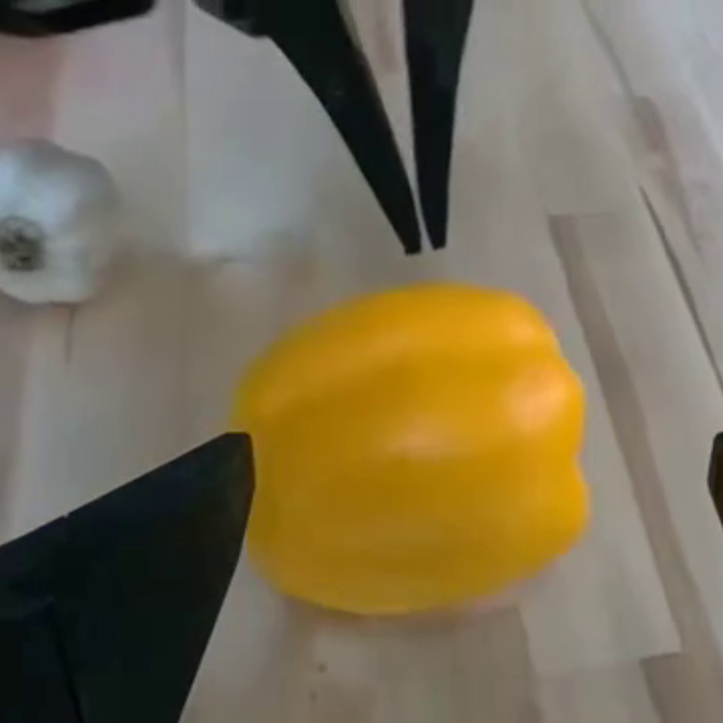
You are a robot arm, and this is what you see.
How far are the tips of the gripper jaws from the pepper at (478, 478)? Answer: 2.2 cm
